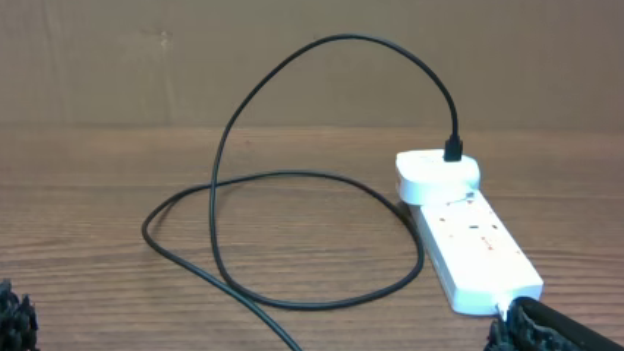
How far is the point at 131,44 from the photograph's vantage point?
0.589 metres

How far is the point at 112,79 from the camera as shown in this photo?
60.9 cm

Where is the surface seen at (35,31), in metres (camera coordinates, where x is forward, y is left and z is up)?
(0.577, 0.359, 0.187)

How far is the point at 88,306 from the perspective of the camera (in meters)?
0.344

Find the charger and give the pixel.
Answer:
[352, 37]

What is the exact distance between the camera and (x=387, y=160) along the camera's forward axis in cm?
55.9

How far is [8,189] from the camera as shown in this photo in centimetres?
48.5

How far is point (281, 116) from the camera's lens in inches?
25.18

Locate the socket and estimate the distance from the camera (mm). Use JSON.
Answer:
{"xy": [476, 252], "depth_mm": 373}

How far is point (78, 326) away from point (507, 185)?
422 mm

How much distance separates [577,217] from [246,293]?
0.317 metres

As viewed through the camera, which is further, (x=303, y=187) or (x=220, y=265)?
(x=303, y=187)

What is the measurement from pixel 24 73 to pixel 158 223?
0.346 m

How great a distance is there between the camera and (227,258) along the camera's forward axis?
39.8 centimetres

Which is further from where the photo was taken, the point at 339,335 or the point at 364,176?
the point at 364,176

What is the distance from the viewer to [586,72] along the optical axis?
62.1 cm

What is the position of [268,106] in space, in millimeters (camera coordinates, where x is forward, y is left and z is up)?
(632, 59, 94)

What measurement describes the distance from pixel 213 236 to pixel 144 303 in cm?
8.7

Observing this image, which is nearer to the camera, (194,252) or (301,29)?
(194,252)
